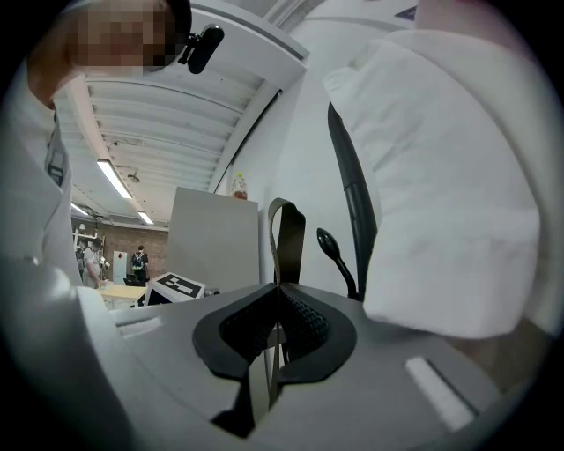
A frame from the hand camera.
Question: Report the point-to-point distance between the surface at (x=218, y=280) and the surface at (x=184, y=238). Answer in millimetres.
Answer: Around 224 mm.

Question: Who is nearer to the camera, the surface at (x=317, y=281) or the surface at (x=314, y=306)?
Answer: The surface at (x=314, y=306) is the nearer one.

Question: Of the two, the surface at (x=184, y=238) and the surface at (x=322, y=317), which is closest to the camera?
Answer: Should be the surface at (x=322, y=317).

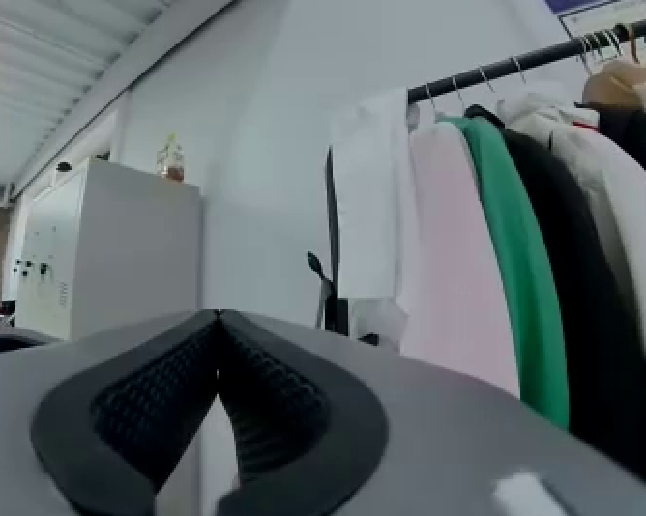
Question: Report the point-to-point distance between the surface at (x=248, y=49) and the surface at (x=138, y=207). Answer in millimetres.
Answer: Around 702 mm.

Question: Who is nearer to the camera, the surface at (x=66, y=101) or the surface at (x=393, y=184)?
Answer: The surface at (x=393, y=184) is the nearer one.

Question: Of the two, the surface at (x=126, y=310) and the surface at (x=248, y=49), which is closest to the camera?
Answer: Should be the surface at (x=126, y=310).

